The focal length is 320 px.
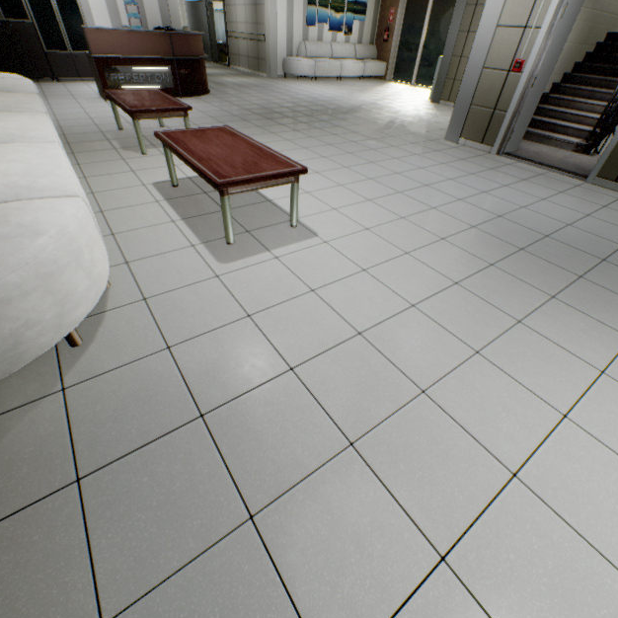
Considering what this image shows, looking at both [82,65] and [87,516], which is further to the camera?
[82,65]

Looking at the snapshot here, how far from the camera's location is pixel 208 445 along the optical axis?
1.39 m

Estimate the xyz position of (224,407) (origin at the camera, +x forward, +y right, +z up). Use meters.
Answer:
(1.53, -0.41, -0.47)

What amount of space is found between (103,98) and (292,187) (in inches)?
275

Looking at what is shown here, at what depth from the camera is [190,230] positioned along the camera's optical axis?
2799 mm

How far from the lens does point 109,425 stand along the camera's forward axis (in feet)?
4.71

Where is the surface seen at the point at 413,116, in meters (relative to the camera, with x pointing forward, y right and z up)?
(7.44, 2.48, 4.56)

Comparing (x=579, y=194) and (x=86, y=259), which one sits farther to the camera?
(x=579, y=194)

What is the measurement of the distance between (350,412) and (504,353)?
3.47 ft

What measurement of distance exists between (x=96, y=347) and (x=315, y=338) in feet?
4.03

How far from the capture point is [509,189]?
160 inches

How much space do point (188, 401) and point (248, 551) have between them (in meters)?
0.70

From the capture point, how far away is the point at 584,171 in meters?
4.86

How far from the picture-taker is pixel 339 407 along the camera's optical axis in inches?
61.6

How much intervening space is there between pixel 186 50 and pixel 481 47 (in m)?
6.13

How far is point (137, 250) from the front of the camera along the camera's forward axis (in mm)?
2517

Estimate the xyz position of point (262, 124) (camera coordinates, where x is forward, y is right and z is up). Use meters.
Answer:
(5.96, -0.89, 3.48)

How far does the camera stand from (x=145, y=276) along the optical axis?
2265 millimetres

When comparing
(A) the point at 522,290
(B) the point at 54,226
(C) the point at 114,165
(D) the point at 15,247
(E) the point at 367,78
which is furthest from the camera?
(E) the point at 367,78

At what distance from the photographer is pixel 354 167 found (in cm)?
437

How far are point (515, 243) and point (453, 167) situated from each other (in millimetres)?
2245

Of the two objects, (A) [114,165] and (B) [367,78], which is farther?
(B) [367,78]

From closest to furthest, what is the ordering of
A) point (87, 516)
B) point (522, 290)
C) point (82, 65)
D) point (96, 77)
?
point (87, 516) → point (522, 290) → point (96, 77) → point (82, 65)
